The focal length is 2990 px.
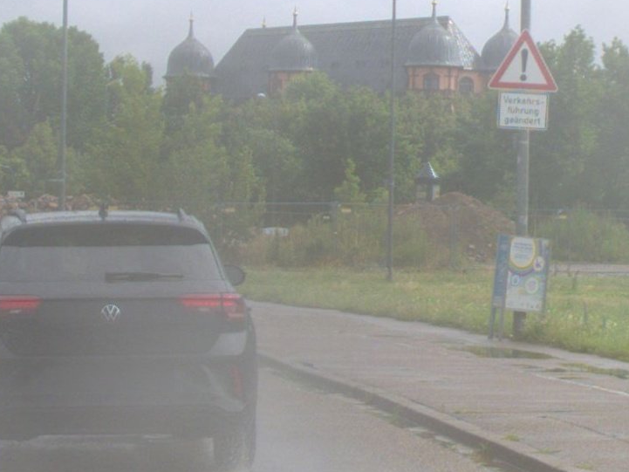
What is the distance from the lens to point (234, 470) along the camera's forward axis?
677 inches

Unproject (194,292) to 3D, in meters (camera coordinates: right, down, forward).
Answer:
(-0.67, 0.31, 16.72)

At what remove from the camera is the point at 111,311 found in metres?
16.6

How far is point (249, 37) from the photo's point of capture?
3594 centimetres

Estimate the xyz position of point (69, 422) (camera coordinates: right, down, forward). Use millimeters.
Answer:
(-1368, 1034, 16690)

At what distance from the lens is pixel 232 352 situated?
16714 mm

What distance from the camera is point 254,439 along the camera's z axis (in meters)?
16.7

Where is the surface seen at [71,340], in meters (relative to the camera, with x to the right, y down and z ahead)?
(-1.35, 0.58, 16.65)

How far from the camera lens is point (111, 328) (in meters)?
16.6

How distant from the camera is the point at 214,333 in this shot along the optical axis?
16.7 m

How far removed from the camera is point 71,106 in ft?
54.3

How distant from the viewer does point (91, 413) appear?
1648cm
